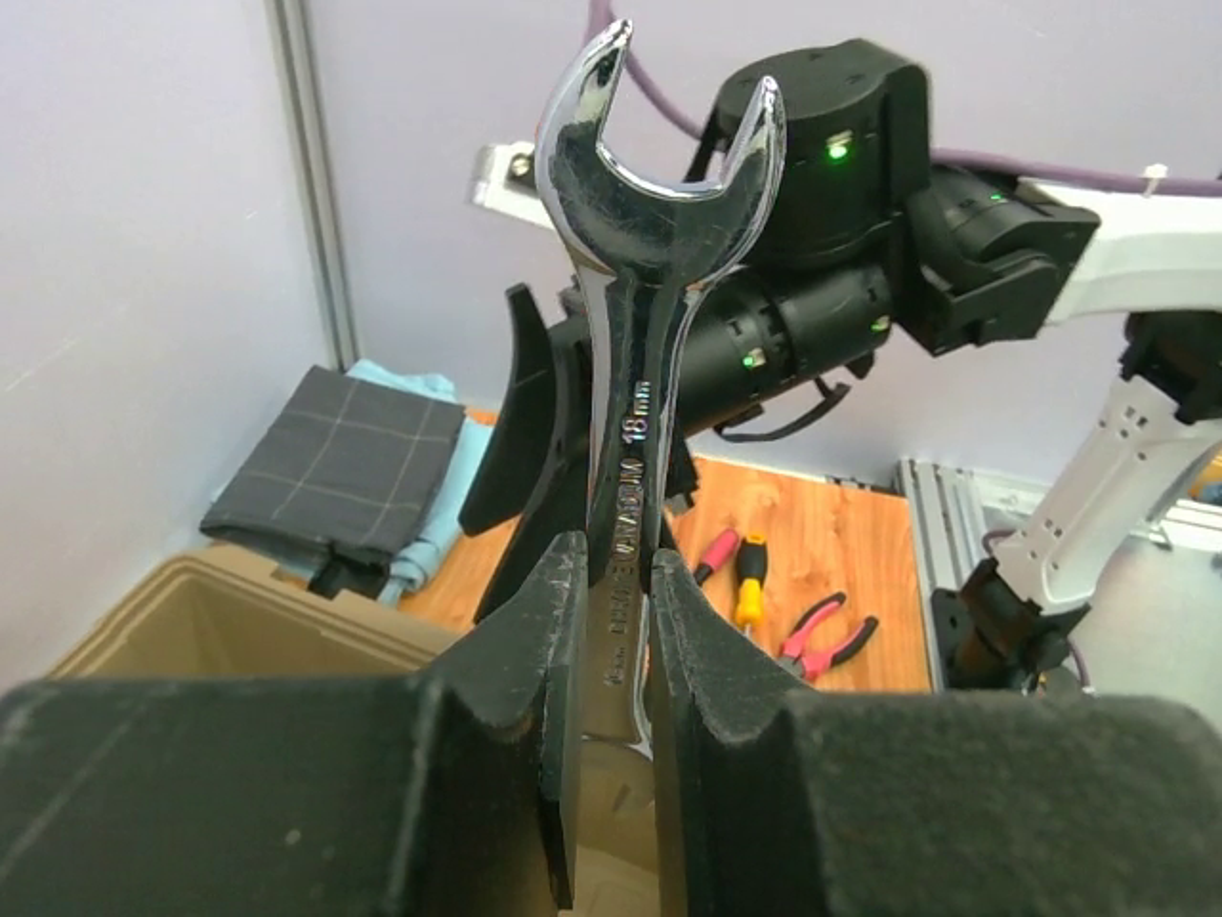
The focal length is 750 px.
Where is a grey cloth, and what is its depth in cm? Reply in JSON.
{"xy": [340, 478], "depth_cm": 74.2}
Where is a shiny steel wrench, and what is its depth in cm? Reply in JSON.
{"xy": [646, 243], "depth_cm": 10.9}
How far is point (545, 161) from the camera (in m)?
0.10
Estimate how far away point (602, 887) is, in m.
0.53
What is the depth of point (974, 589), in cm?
63.3
